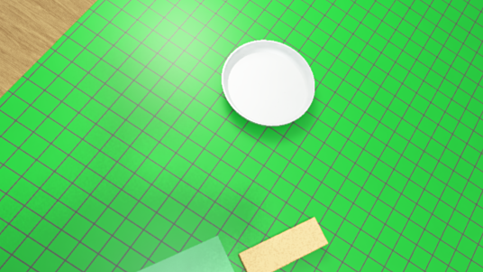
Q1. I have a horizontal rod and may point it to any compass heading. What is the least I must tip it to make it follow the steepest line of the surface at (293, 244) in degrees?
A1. 0

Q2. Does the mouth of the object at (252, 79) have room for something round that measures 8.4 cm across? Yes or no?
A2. yes

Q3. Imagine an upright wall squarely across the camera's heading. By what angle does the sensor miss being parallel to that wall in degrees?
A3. 67

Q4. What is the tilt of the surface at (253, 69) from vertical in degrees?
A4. 90

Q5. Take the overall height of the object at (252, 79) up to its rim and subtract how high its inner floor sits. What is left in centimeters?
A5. 1.5

